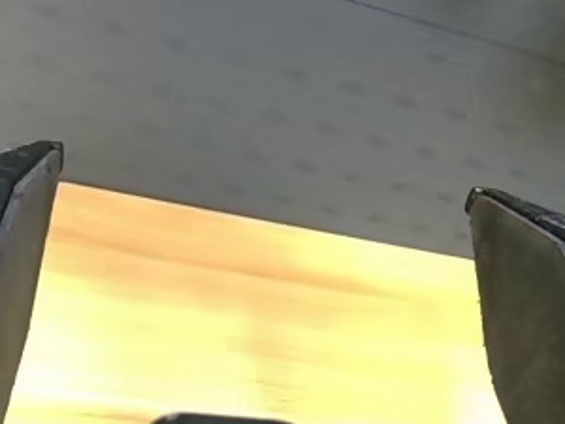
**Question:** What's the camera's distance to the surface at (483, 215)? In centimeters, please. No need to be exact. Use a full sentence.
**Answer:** Looking through the camera, the surface at (483, 215) is about 13 cm away.

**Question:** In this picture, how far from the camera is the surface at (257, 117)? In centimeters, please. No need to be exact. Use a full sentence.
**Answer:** The distance from the camera to the surface at (257, 117) comes out to 29 cm.

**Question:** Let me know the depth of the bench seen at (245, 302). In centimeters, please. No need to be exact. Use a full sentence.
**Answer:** The distance from the camera to the bench seen at (245, 302) is 32 cm.

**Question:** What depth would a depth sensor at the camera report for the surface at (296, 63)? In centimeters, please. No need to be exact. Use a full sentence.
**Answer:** The surface at (296, 63) lies at roughly 28 cm from the camera.

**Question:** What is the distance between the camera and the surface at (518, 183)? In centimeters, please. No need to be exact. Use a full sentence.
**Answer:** The range from the camera to the surface at (518, 183) is 35 cm.

